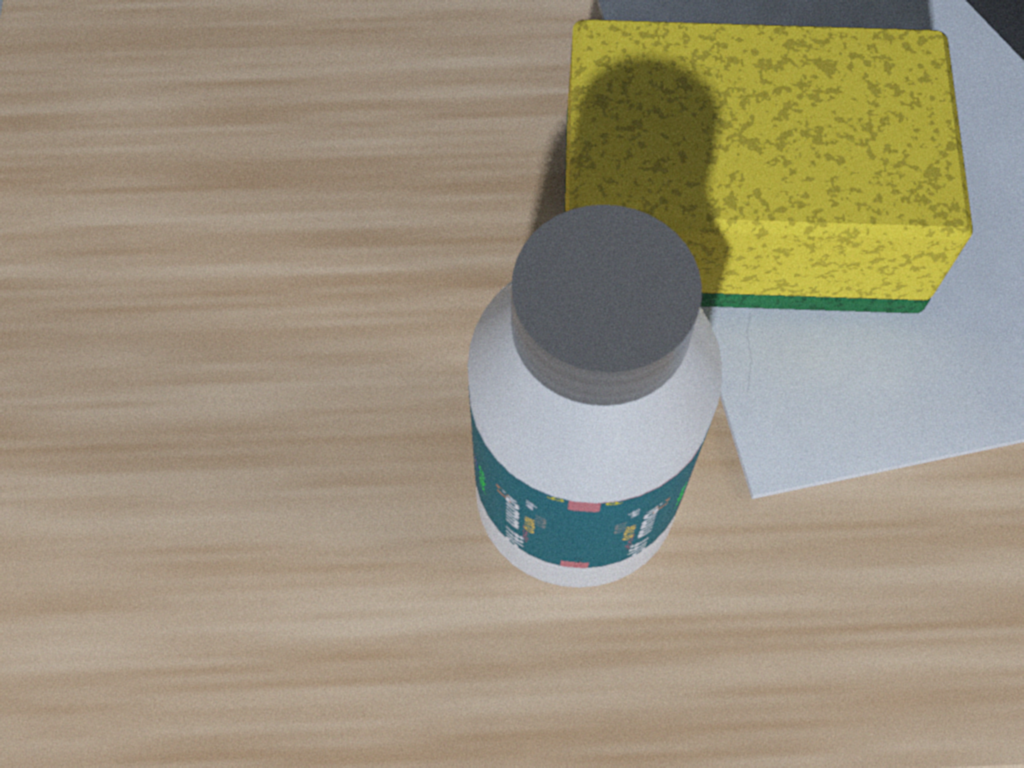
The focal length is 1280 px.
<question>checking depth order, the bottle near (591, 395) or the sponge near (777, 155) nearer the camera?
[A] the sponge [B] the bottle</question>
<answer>B</answer>
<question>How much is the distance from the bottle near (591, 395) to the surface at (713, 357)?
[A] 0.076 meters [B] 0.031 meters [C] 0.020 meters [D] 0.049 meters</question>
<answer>B</answer>
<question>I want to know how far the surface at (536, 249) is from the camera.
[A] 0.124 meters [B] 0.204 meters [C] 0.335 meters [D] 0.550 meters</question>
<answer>B</answer>
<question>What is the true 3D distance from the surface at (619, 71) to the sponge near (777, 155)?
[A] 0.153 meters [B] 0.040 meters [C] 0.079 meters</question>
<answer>B</answer>
